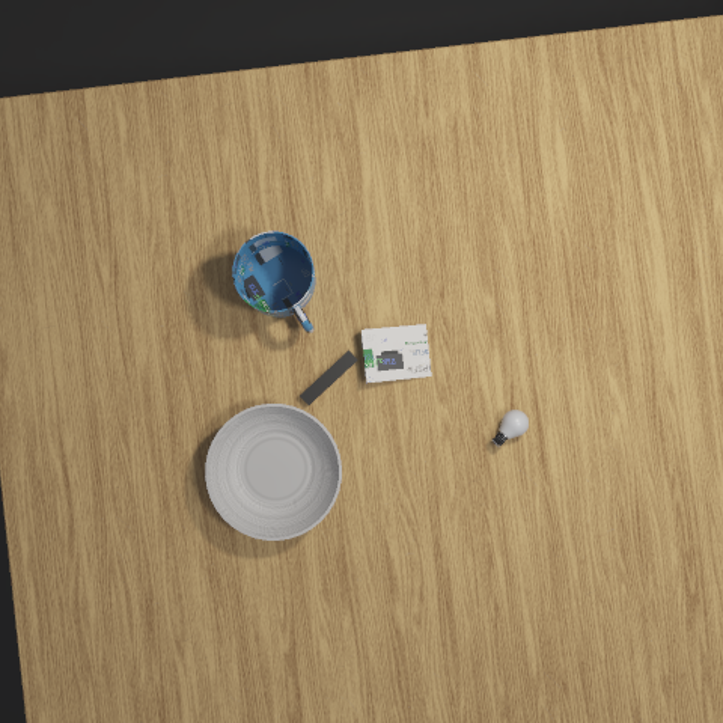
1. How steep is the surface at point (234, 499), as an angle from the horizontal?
46 deg
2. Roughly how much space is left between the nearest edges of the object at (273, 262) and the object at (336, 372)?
5 cm
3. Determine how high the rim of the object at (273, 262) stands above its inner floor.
8 cm
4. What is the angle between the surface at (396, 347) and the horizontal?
17 deg
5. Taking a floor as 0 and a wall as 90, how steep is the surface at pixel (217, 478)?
55 deg
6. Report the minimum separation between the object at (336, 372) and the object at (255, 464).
2 cm
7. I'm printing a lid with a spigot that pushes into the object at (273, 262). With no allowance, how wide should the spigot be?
8 cm
